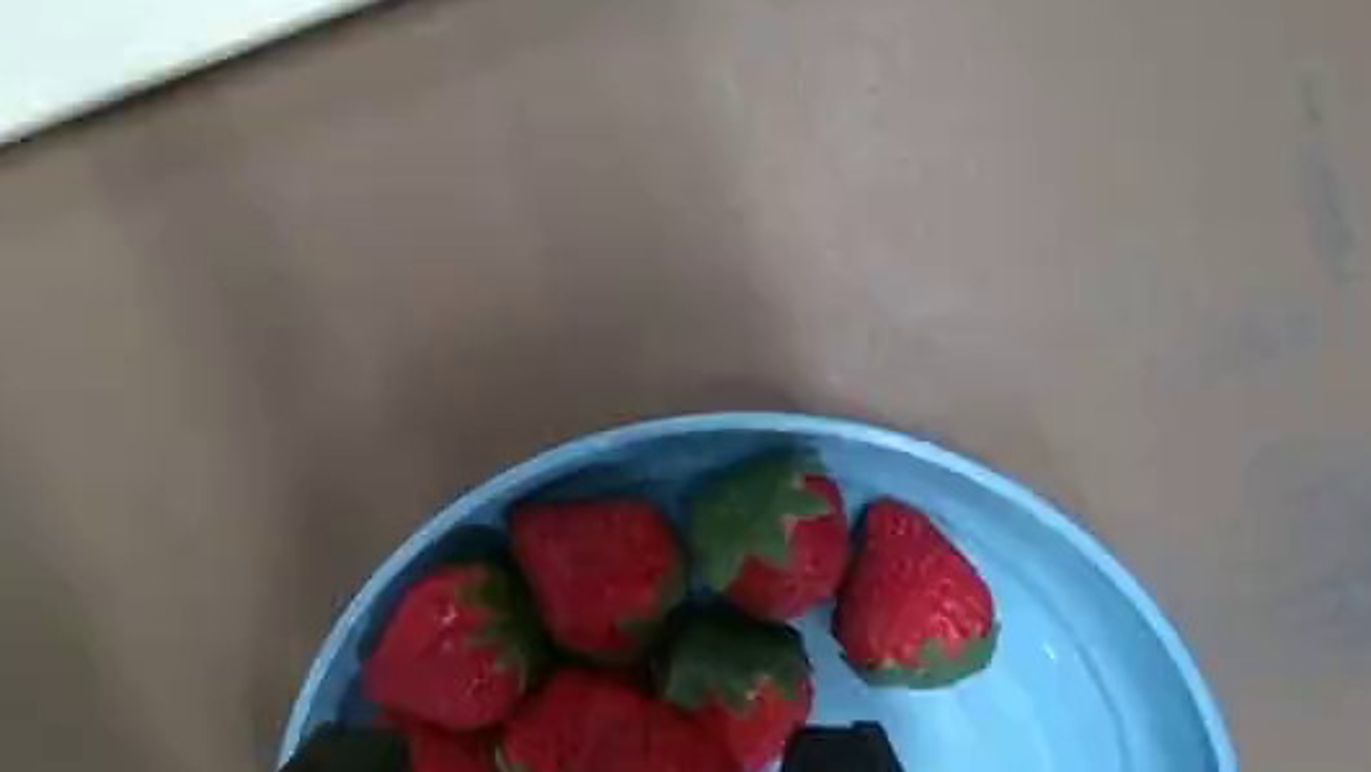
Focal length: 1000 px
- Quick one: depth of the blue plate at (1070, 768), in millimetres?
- roughly 214 millimetres
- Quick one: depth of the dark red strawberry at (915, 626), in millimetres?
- roughly 185 millimetres
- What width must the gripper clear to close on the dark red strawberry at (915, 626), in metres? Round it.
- roughly 0.03 metres
